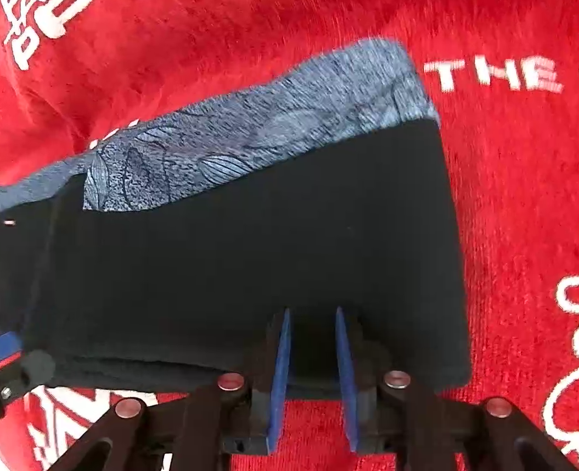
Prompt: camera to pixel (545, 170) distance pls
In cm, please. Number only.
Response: 13.7

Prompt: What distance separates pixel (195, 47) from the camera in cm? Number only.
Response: 23.1

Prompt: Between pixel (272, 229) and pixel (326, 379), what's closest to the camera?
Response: pixel (326, 379)

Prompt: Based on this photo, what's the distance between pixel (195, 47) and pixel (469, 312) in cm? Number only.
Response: 26.0

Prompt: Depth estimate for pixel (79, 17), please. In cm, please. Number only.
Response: 18.9

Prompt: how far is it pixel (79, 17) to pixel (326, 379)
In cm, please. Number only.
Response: 30.1

